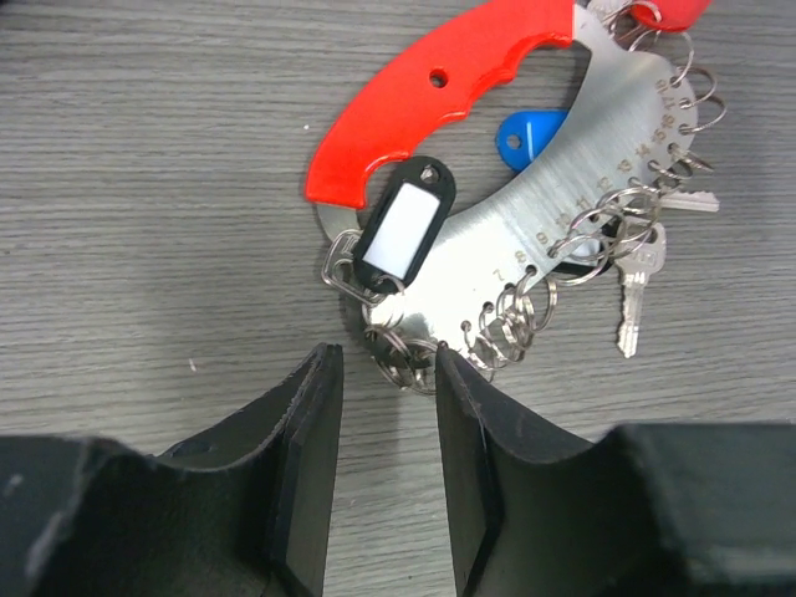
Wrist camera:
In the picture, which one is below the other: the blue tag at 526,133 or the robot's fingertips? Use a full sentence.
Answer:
The robot's fingertips appear below the blue tag at 526,133 in the picture.
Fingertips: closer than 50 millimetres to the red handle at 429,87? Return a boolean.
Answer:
false
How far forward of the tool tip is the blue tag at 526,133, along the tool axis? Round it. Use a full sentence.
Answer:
Only counting the approach direction, the blue tag at 526,133 is forward of the fingertip plane by 7 centimetres.
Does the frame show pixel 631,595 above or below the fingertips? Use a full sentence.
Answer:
In the frame, pixel 631,595 is below the fingertips.
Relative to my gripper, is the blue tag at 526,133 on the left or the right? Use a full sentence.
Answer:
Measured against the claw, the blue tag at 526,133 lies right.
